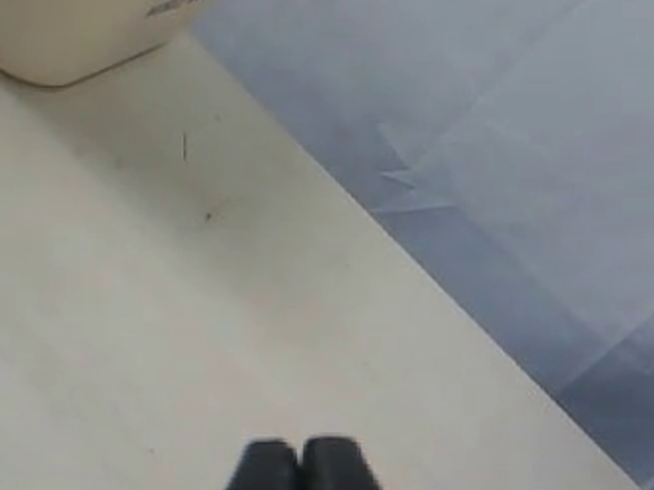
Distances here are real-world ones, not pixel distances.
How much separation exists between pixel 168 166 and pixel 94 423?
0.672ft

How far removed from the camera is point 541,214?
793 mm

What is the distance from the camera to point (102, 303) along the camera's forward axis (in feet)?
1.382

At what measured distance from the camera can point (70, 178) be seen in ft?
1.532

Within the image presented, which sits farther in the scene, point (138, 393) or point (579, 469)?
point (579, 469)

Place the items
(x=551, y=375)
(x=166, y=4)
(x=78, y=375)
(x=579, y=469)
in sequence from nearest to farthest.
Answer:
(x=78, y=375)
(x=166, y=4)
(x=579, y=469)
(x=551, y=375)

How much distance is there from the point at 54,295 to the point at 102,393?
0.048m

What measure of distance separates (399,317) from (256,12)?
0.320 metres

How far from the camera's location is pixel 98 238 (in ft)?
1.481

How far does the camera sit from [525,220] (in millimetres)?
799

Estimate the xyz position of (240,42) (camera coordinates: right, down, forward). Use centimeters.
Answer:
(-7.3, -17.0, 82.3)

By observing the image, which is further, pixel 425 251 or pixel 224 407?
pixel 425 251

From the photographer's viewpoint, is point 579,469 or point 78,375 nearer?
point 78,375

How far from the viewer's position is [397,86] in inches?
31.34

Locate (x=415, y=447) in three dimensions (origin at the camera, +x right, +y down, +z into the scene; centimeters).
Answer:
(4.8, 11.0, 53.3)

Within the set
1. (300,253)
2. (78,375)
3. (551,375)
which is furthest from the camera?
(551,375)

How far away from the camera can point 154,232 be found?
0.488 meters

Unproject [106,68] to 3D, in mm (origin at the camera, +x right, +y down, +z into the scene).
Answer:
(-127, -102, 563)

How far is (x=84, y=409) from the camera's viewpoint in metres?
0.373

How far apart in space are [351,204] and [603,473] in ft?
0.844

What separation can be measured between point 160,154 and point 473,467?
0.251 metres

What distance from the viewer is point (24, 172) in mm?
444

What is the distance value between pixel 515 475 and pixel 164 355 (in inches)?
10.45
